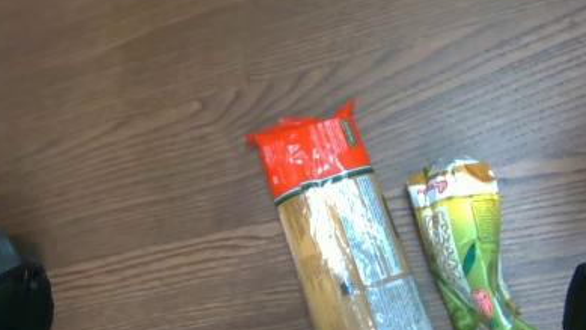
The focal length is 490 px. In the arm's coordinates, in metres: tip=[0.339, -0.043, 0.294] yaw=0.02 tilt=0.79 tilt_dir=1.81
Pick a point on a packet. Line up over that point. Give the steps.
Packet: at (366, 309)
Where the gripper would land: (378, 279)
Error right in the image ≈ -0.009 m
Error up in the image ≈ -0.020 m
Image right, in the arm's axes = (cos(yaw), sin(yaw)) = (cos(0.02), sin(0.02)) = (1.000, 0.020)
Image up, in the arm's axes = (-sin(yaw), cos(yaw)) = (-0.020, 1.000)
Move = error right · image right + error up · image up = -0.009 · (1.000, 0.020) + (-0.020) · (-0.020, 1.000) = (-0.009, -0.020) m
Target = tip + move = (0.339, -0.043) + (-0.009, -0.020) = (0.330, -0.063) m
Distance to move = √((-0.009)² + (-0.020)²) = 0.022 m
Lined up already (within 0.02 m)? 0.022 ≥ 0.02, so no
